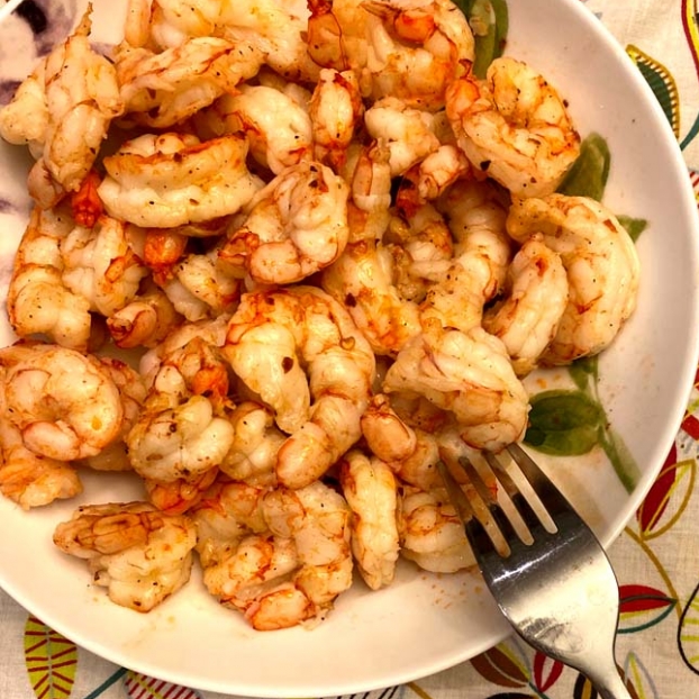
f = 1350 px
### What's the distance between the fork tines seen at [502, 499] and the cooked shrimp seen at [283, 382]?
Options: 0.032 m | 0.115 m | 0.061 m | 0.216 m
0.061 m

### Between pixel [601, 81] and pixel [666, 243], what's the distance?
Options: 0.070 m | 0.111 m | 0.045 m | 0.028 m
0.045 m

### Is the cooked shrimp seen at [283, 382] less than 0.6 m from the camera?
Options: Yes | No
Yes

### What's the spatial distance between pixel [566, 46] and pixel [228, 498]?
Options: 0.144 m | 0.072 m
0.144 m

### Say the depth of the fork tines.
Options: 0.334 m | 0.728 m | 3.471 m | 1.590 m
0.334 m

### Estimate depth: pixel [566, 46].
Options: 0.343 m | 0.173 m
0.343 m

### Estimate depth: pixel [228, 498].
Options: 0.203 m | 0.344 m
0.344 m

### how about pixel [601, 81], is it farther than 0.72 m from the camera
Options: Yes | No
No

